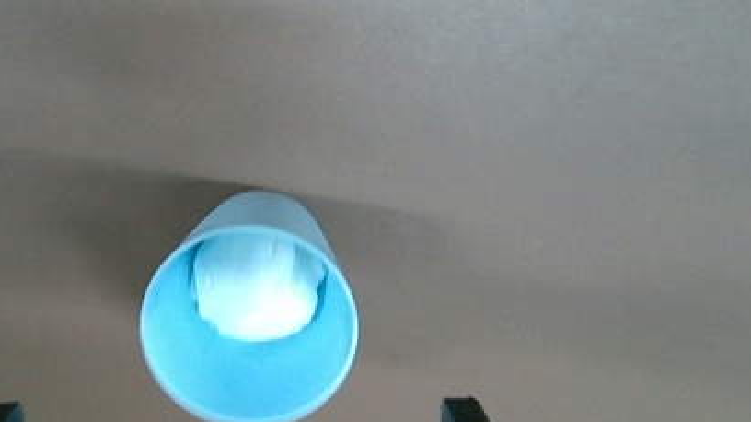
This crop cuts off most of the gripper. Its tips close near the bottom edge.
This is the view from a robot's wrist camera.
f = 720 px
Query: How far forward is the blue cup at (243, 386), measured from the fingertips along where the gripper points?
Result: 4.1 in
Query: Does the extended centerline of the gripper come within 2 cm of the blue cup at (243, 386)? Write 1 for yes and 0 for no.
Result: 0
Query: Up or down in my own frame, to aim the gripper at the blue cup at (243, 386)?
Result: down
